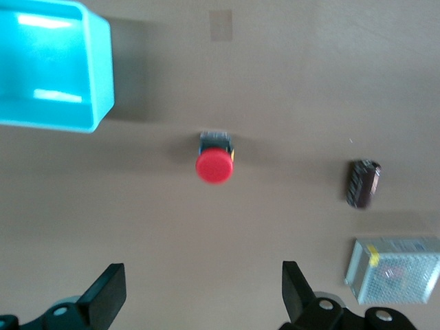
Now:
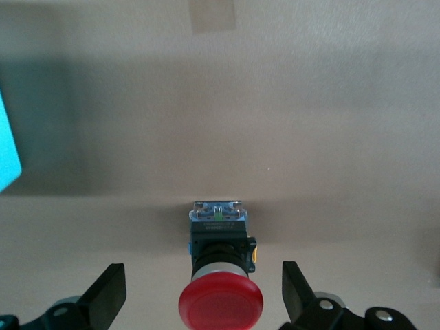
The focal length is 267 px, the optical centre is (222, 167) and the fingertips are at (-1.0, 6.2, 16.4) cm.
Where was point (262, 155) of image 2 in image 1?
[242, 107]
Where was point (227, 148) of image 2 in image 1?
[223, 101]
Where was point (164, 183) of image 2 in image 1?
[188, 119]
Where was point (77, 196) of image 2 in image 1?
[139, 122]
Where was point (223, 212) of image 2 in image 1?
[218, 136]
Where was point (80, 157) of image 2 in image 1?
[145, 100]
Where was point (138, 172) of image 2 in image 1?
[174, 111]
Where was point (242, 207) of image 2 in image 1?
[228, 135]
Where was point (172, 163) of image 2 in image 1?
[193, 108]
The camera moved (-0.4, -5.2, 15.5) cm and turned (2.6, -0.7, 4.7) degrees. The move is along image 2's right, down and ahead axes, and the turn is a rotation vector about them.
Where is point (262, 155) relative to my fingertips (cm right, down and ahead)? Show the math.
In image 1: (242, 107)
Lens distortion: small
Corrected for the turn = (242, 107) rotated by (-2.6, 0.7, -4.7) degrees = (241, 118)
Disparity in y = 118 - 155 = -37 px
Pixels from centre = 118 - 167 = -49 px
Depth = (focal length × move down - pixels from centre × move ahead) / disparity = (267 × (-5.2) - (-49) × 15.5) / (-37) = (-1388.4 - (-759.5)) / (-37) = -628.9 / (-37) = 17.0 cm
Right of the camera = (x - centre x) × depth / focal length = (262 - 222) × 17.0 / 267 = 2.5 cm
Down from the camera = (y - centre y) × depth / focal length = (155 - 167) × 17.0 / 267 = -0.8 cm
Offset = (right, down, depth) - fingertips = (2.5, -0.8, 17.0) - (-1.0, 6.2, 16.4) = (3.5, -7.0, 0.6) cm
Is that point where the fingertips would close? no
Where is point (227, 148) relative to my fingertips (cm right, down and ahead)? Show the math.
In image 1: (223, 101)
Lens distortion: small
Corrected for the turn = (223, 101) rotated by (-2.6, 0.7, -4.7) degrees = (221, 114)
Disparity in y = 114 - 148 = -34 px
Pixels from centre = 114 - 167 = -53 px
Depth = (focal length × move down - pixels from centre × move ahead) / disparity = (267 × (-5.2) - (-53) × 15.5) / (-34) = (-1388.4 - (-821.5)) / (-34) = -566.9 / (-34) = 16.7 cm
Right of the camera = (x - centre x) × depth / focal length = (227 - 222) × 16.7 / 267 = 0.3 cm
Down from the camera = (y - centre y) × depth / focal length = (148 - 167) × 16.7 / 267 = -1.2 cm
Offset = (right, down, depth) - fingertips = (0.3, -1.2, 16.7) - (-1.0, 6.2, 16.4) = (1.3, -7.4, 0.3) cm
Is that point where the fingertips would close? no
